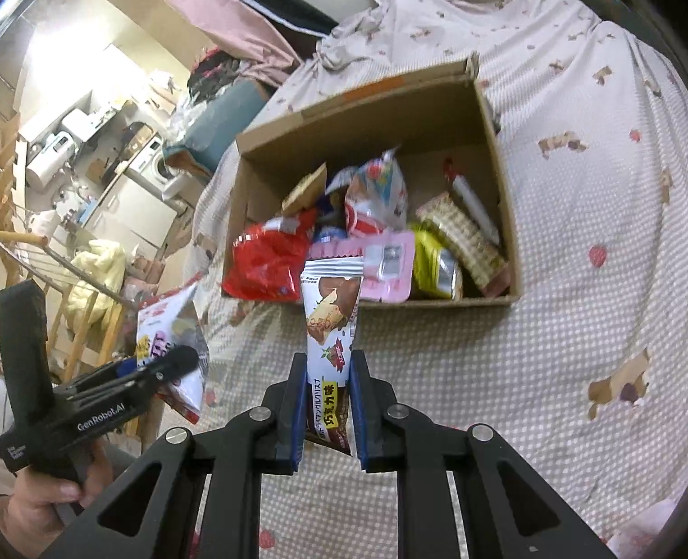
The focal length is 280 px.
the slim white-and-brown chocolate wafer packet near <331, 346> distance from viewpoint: 10.5 cm
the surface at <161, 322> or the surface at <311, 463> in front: the surface at <161, 322>
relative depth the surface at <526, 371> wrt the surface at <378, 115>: -6.2 cm
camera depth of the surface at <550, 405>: 15.2 cm
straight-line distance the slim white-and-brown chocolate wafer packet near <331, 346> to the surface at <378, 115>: 23.1 cm
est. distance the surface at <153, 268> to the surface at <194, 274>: 194.8 cm
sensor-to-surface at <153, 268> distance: 195.6 cm
